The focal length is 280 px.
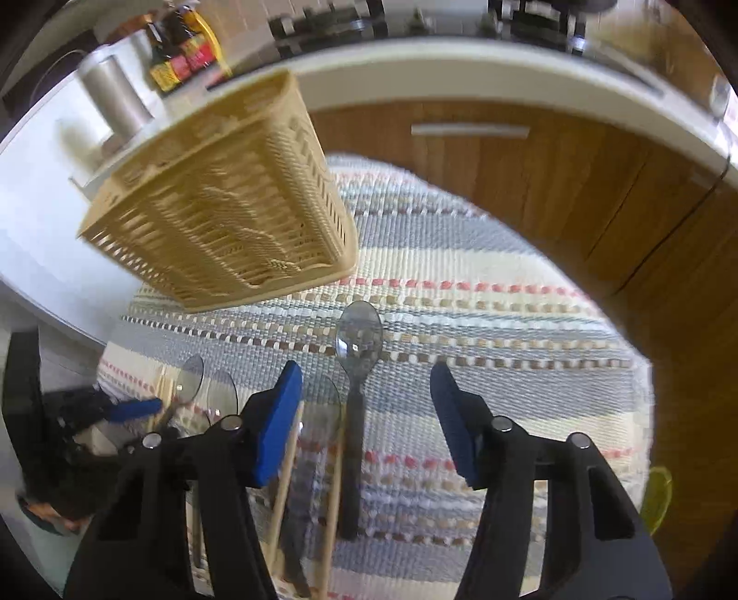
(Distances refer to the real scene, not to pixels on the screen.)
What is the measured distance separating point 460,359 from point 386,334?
0.179ft

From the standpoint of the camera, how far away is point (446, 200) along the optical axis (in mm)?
238

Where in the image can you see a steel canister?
(116, 97)

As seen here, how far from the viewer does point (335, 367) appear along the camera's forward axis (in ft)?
0.645

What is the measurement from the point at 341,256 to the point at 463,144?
0.753 feet

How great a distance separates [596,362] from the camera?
0.153 metres

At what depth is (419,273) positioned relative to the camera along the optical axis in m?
0.213

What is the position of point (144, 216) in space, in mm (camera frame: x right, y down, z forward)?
(-132, -49, 123)

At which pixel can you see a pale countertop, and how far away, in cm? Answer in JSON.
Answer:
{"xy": [461, 65], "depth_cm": 19.3}

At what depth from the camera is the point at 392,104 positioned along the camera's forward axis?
253mm

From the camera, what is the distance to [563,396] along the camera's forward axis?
0.153m

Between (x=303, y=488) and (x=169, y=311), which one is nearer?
(x=303, y=488)

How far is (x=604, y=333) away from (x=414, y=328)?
0.152 m

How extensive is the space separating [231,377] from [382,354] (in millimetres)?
126

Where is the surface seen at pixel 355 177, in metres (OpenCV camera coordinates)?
(-0.013, -0.127, 0.275)

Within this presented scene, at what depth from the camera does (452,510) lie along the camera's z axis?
0.140 m

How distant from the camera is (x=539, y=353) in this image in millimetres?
169

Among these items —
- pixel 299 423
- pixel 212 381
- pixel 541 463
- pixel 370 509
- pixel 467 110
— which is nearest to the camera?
pixel 541 463

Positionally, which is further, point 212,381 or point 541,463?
point 212,381
